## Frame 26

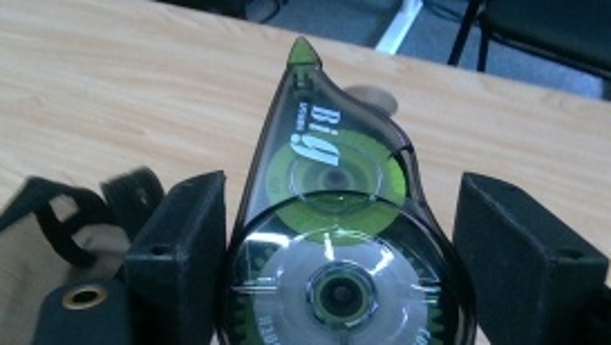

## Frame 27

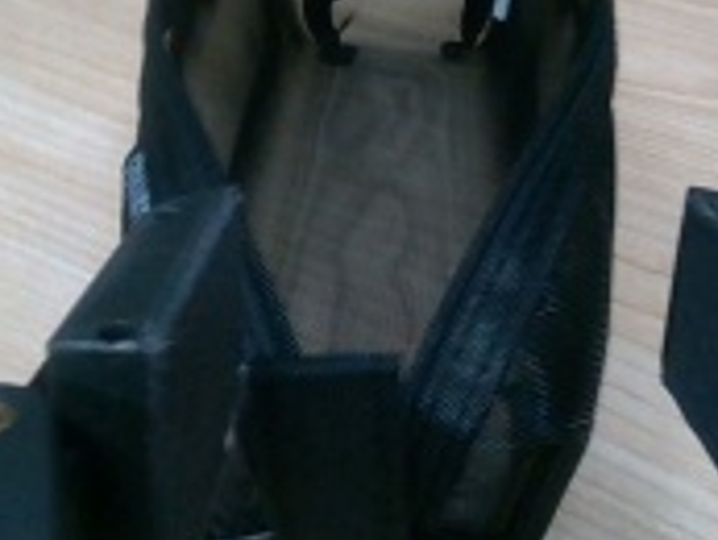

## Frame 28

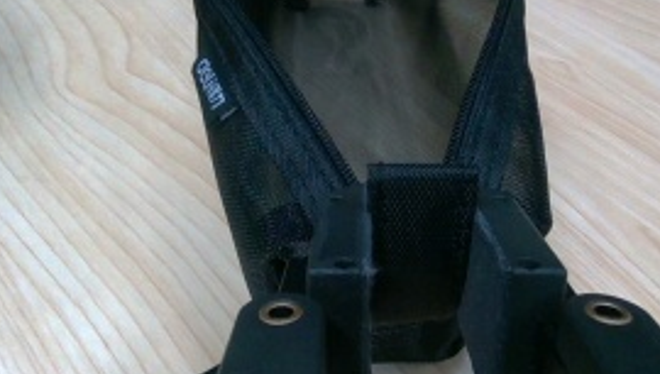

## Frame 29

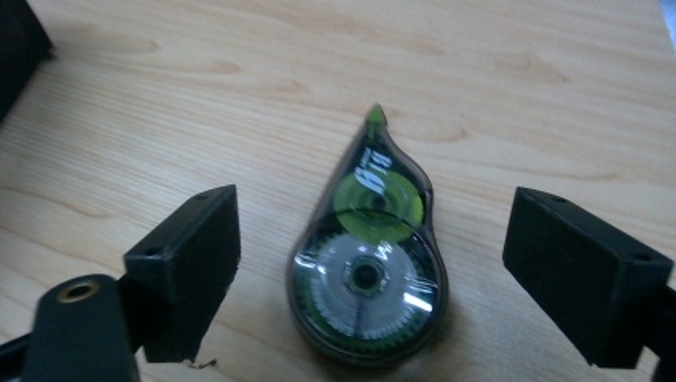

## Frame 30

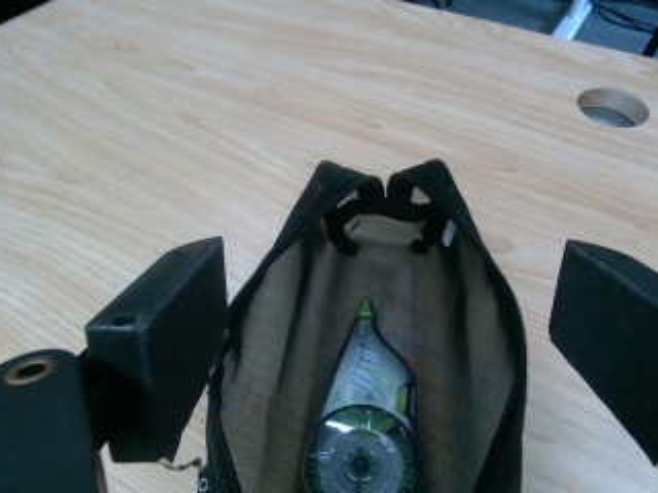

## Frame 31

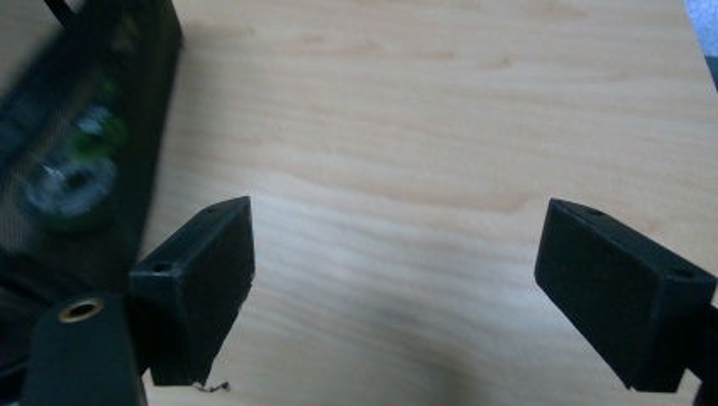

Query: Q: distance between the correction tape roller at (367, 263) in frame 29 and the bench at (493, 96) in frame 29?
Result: Close to 119 millimeters.
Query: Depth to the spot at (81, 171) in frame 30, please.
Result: 314 millimeters from the camera.
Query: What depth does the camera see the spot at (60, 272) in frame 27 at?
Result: I'd say 234 millimeters.
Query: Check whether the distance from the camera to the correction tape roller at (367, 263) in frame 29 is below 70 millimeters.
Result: Nope
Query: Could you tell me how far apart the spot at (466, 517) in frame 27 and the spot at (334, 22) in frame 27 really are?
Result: 201 millimeters or so.
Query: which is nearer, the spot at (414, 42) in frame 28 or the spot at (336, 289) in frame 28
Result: I'd say the spot at (336, 289) in frame 28.
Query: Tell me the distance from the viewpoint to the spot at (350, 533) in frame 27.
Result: 105 millimeters or so.
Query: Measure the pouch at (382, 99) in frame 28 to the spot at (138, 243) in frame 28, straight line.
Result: My estimate is 115 millimeters.
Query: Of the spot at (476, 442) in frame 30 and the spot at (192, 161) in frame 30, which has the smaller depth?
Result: The spot at (476, 442) in frame 30 is closer.
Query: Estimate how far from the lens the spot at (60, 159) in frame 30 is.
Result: Somewhere near 324 millimeters.
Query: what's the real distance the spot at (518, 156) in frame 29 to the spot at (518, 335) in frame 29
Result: It's about 77 millimeters.
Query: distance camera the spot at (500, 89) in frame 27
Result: Approximately 278 millimeters.
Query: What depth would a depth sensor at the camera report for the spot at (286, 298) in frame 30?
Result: Depth: 232 millimeters.
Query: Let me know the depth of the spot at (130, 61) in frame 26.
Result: The camera is 425 millimeters from the spot at (130, 61) in frame 26.
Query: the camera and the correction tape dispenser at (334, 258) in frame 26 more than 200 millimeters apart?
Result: Nope
